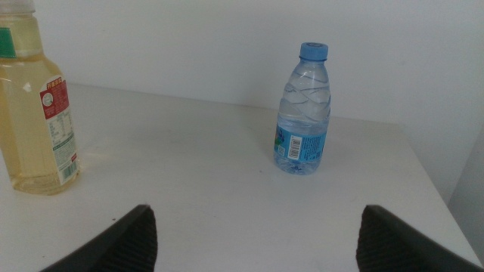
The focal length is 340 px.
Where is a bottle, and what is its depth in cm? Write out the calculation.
Pixel: (305, 109)
Edges: (295, 173), (314, 42)
Size in the image = √((314 − 295)² + (173 − 42)²) = 132 px
True size ≈ 17.0 cm
Depth = focal length × true size / size in the image = 340 × 17.0 / 132 = 43.8 cm
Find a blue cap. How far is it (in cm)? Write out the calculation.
Pixel: (313, 49)
Edges: (300, 49), (326, 53)
Size in the image = √((326 − 300)² + (53 − 49)²) = 26 px
True size ≈ 2.9 cm
Depth = focal length × true size / size in the image = 340 × 2.9 / 26 = 37.9 cm
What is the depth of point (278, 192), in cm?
42.3
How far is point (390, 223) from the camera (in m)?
0.099
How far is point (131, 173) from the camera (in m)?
0.435
